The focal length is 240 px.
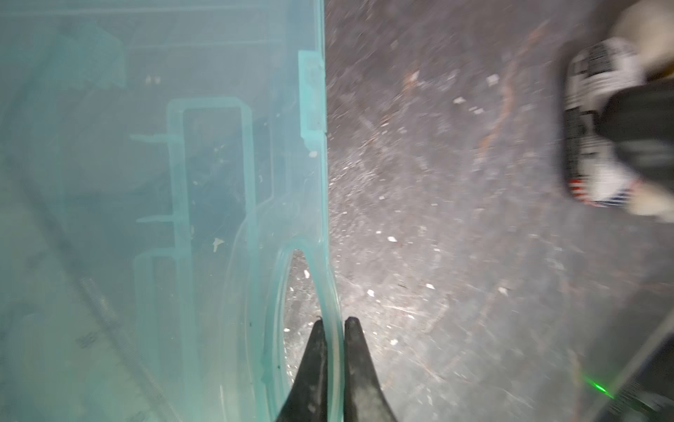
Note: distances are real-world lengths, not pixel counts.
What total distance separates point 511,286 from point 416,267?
0.105 metres

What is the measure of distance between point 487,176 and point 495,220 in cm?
4.3

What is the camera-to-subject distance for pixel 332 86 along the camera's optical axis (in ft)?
0.735

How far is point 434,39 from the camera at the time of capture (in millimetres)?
243

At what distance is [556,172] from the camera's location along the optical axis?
0.835 feet

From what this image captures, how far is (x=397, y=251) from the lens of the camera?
0.735 feet

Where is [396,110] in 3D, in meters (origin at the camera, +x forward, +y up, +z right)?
(0.232, 0.086, 0.060)

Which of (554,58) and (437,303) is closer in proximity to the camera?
(437,303)

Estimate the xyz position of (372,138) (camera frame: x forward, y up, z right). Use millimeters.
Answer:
(227, 59, 35)

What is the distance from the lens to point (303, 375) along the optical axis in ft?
0.218

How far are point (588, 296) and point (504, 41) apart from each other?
0.272 metres

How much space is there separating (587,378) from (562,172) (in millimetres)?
204

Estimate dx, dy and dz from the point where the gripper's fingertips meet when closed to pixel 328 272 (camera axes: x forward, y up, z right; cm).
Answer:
(11.3, -0.6, -0.7)

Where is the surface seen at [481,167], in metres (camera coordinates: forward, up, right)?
(0.242, 0.035, 0.149)

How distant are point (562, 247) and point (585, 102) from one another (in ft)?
0.456

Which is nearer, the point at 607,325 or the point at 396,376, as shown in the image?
the point at 396,376

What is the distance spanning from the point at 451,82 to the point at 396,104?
65mm

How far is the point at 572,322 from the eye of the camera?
24.7cm

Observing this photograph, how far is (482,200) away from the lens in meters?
0.240

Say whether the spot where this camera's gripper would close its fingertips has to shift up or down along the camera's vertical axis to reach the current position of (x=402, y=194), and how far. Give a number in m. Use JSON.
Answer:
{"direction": "up", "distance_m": 0.059}

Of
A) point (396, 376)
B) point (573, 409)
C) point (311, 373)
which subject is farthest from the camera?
point (573, 409)

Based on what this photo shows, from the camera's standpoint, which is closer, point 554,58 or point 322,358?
point 322,358

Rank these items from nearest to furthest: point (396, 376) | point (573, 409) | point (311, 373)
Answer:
point (311, 373)
point (396, 376)
point (573, 409)

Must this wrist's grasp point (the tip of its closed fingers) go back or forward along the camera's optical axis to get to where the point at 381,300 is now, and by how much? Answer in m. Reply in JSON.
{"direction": "forward", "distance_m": 0.124}

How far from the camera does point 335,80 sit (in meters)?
0.225

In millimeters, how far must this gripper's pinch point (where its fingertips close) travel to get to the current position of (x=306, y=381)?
33

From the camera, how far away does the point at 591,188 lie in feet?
0.754
